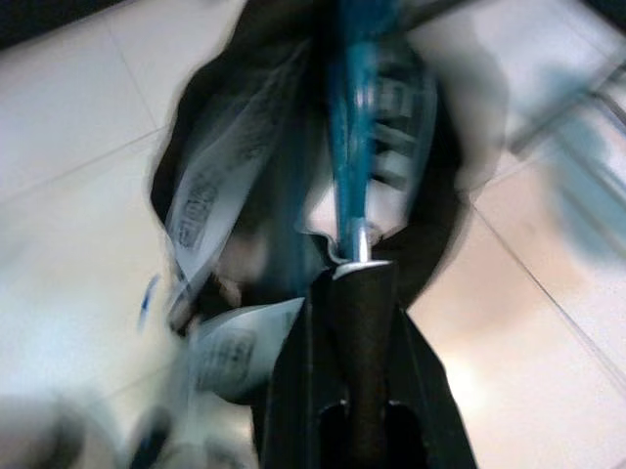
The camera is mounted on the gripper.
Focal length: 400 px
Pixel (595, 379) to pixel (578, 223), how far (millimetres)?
314
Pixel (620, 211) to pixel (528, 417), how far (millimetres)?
480
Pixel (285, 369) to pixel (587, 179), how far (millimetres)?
1011
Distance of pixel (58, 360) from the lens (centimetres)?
82
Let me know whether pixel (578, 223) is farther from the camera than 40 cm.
yes
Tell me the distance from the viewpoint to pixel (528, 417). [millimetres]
706
